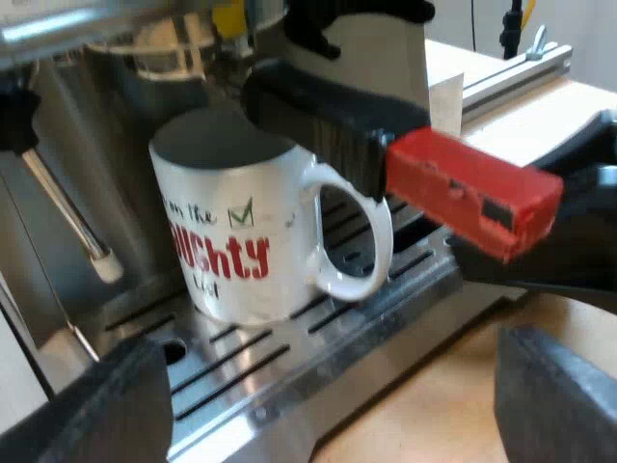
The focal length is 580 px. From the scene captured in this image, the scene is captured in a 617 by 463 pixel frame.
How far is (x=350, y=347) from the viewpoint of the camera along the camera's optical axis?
302 millimetres

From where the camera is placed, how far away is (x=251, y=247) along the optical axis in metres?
0.281

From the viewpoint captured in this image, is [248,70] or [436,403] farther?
[436,403]

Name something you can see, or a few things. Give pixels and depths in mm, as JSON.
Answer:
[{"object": "wooden table", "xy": [434, 415], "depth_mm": 328}, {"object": "white mug", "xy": [241, 231], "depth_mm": 274}, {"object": "thin steam wand", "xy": [67, 217], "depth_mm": 293}, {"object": "espresso machine", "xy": [58, 289], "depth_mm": 314}]

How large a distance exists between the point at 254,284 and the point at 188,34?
0.439 feet

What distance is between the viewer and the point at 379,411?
0.331 m

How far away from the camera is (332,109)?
183mm

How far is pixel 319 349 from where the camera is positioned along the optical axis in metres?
0.299

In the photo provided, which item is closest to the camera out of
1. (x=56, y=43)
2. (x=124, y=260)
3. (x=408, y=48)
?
(x=56, y=43)

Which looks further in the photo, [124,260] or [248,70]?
[124,260]

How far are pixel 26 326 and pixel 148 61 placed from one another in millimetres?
170

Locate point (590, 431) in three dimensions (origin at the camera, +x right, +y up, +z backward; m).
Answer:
(0.038, -0.026, -0.081)

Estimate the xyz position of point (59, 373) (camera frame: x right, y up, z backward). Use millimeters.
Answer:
(-132, -66, -303)

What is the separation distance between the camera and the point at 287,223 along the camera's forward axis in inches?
11.08

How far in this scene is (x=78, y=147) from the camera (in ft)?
0.943

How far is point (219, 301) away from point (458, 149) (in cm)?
17.5

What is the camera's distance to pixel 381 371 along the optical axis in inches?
12.47

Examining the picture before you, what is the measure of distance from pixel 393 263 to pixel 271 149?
12.1cm
